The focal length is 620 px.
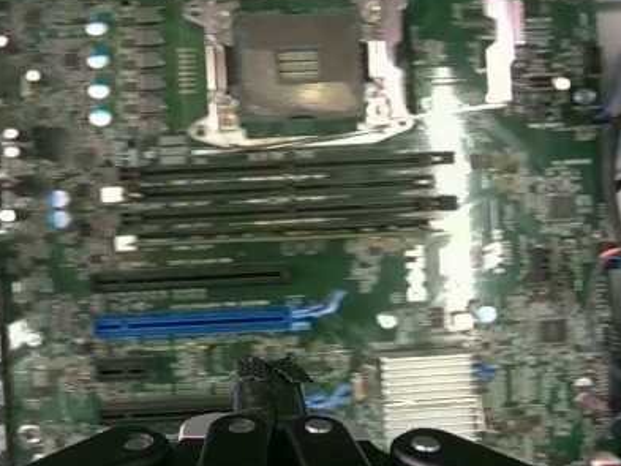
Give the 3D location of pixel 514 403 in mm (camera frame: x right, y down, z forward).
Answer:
(95, 80, 310)

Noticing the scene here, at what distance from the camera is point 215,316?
28.3cm

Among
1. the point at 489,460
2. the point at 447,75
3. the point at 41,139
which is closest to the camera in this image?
the point at 489,460

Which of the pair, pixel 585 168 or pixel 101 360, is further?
pixel 585 168

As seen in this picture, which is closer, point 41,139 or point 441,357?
point 41,139

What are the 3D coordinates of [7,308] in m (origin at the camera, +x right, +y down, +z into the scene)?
(-0.141, 0.036, 0.278)

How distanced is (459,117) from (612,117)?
2.66 inches

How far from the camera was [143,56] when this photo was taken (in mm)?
272

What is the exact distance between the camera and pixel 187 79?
27.9cm

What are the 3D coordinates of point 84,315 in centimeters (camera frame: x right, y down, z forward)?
(-10.5, 3.8, 28.2)

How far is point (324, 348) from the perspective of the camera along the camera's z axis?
0.973 ft

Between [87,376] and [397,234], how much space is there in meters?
0.158

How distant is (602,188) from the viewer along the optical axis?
30.8 centimetres

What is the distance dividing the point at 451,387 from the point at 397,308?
1.71 inches

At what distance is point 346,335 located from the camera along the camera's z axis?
0.298 meters

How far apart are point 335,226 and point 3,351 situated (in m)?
0.165

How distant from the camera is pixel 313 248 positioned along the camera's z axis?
0.958 feet

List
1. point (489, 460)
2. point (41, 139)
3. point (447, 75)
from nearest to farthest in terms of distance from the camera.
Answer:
point (489, 460) < point (41, 139) < point (447, 75)

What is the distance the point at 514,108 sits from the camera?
0.301 m

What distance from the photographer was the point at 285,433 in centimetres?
10.9

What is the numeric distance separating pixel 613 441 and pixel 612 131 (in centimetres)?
14.6

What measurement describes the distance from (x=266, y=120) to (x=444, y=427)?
6.45 inches
